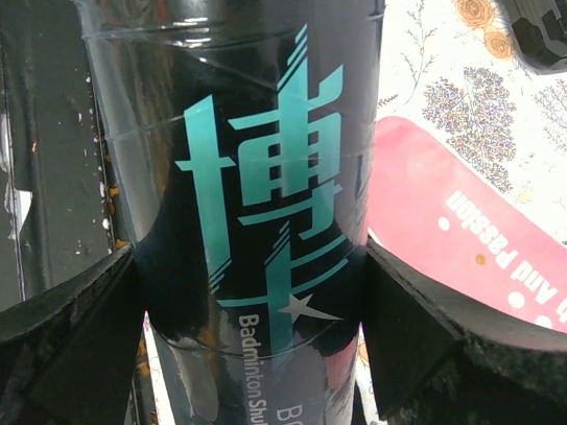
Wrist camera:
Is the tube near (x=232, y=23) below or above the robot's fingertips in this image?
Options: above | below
above
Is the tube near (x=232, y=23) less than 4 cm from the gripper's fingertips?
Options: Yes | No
No
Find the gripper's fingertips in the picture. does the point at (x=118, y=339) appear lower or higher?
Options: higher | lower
lower
